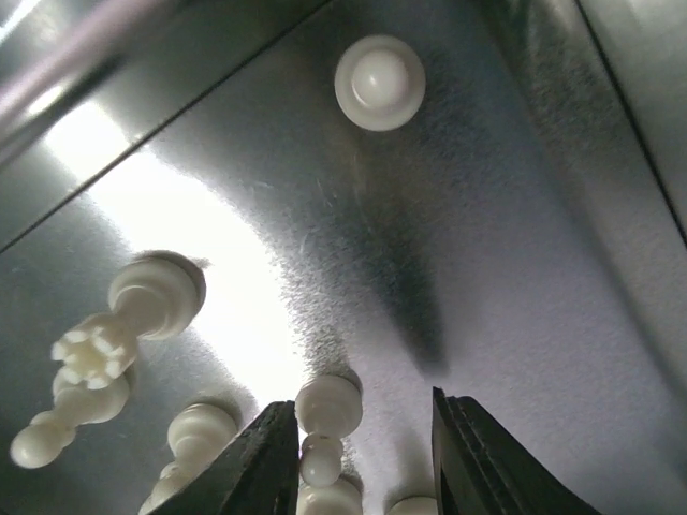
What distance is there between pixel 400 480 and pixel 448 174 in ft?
0.258

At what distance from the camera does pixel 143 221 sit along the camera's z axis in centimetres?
9.7

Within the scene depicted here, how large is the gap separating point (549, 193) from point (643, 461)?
7.7cm

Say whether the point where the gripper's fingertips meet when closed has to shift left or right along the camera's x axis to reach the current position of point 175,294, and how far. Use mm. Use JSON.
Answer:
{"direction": "left", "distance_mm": 40}

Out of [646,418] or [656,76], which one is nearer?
[656,76]

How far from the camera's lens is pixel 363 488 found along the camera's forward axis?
119 mm

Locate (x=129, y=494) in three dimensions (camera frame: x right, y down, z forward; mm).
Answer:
(-56, 62, 123)

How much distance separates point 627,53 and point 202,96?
0.080 meters

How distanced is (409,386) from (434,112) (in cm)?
6.2

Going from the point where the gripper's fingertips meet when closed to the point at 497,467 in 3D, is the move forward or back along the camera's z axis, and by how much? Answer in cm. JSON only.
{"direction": "back", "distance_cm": 3.2}

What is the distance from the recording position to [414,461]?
0.378 ft

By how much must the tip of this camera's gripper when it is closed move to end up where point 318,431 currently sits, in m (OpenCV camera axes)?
(-0.012, 0.004, 0.007)

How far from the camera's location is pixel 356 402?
10.6 centimetres

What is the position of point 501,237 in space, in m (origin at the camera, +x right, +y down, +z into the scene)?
(0.033, -0.004, 0.095)

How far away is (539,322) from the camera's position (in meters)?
0.101

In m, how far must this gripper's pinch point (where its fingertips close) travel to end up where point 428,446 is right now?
0.027

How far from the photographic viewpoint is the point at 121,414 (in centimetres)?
11.4

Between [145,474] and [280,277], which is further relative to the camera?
[145,474]

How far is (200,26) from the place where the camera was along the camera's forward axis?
3.30 inches

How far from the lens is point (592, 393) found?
0.349ft

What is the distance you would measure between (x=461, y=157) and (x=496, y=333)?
4.0cm

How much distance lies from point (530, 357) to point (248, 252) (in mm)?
68

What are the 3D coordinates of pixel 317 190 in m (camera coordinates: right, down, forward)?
(-0.005, -0.013, 0.093)

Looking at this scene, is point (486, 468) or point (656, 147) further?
point (656, 147)

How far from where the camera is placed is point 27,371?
0.111 metres

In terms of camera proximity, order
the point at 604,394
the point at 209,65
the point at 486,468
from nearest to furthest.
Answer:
the point at 486,468 → the point at 209,65 → the point at 604,394

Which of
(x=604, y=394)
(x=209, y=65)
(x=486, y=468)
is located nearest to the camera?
(x=486, y=468)
